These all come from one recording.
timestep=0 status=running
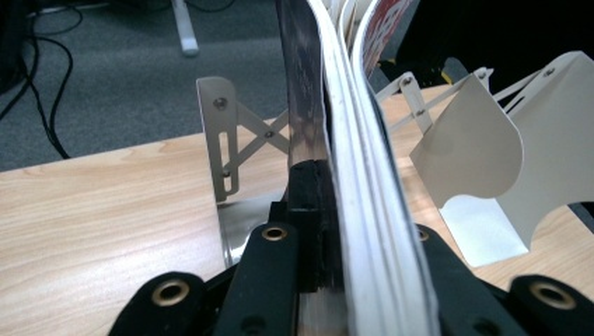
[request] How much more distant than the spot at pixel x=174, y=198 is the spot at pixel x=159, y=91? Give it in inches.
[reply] The spot at pixel x=159, y=91 sits deeper in the scene than the spot at pixel x=174, y=198, by 36 in.
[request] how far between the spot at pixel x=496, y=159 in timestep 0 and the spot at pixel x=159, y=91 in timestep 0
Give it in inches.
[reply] distance from the spot at pixel x=496, y=159 in timestep 0 to the spot at pixel x=159, y=91 in timestep 0 is roughly 50 in
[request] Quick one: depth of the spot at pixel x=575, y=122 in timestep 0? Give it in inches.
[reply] From the lens, the spot at pixel x=575, y=122 in timestep 0 is about 11 in away.
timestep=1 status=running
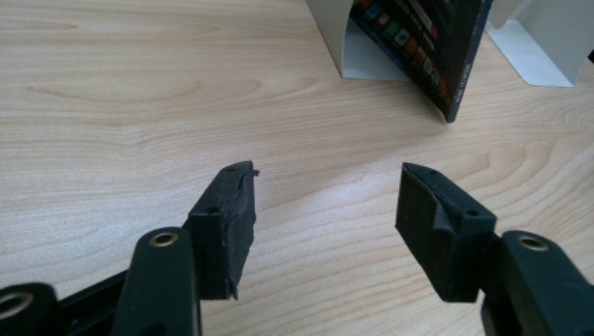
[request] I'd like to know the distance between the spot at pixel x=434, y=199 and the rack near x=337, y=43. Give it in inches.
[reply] As the crow flies, the spot at pixel x=434, y=199 to the rack near x=337, y=43 is 8 in.
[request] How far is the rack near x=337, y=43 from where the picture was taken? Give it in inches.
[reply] From the lens, the rack near x=337, y=43 is about 10 in away.
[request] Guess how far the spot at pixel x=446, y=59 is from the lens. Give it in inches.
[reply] The spot at pixel x=446, y=59 sits 9 in from the camera.
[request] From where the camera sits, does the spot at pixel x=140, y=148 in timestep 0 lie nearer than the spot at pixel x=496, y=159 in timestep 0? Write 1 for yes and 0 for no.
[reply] 0
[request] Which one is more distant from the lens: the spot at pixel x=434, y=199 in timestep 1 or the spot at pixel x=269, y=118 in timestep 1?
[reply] Out of the spot at pixel x=434, y=199 in timestep 1 and the spot at pixel x=269, y=118 in timestep 1, the one further from the camera is the spot at pixel x=269, y=118 in timestep 1.
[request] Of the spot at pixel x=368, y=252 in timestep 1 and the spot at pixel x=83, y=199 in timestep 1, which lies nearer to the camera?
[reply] Comparing the spot at pixel x=368, y=252 in timestep 1 and the spot at pixel x=83, y=199 in timestep 1, the smaller distance from the camera belongs to the spot at pixel x=83, y=199 in timestep 1.
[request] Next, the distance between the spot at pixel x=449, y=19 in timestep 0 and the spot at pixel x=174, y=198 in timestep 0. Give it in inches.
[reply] Measured point to point, the spot at pixel x=449, y=19 in timestep 0 and the spot at pixel x=174, y=198 in timestep 0 are 50 in apart.
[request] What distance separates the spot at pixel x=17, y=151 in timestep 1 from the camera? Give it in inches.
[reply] The z-distance from the camera to the spot at pixel x=17, y=151 in timestep 1 is 6 in.
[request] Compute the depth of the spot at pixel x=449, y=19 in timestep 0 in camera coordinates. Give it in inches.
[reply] The spot at pixel x=449, y=19 in timestep 0 appears at a camera distance of 47 in.
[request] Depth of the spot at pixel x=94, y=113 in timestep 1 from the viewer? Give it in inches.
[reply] The camera sees the spot at pixel x=94, y=113 in timestep 1 at a depth of 7 in.
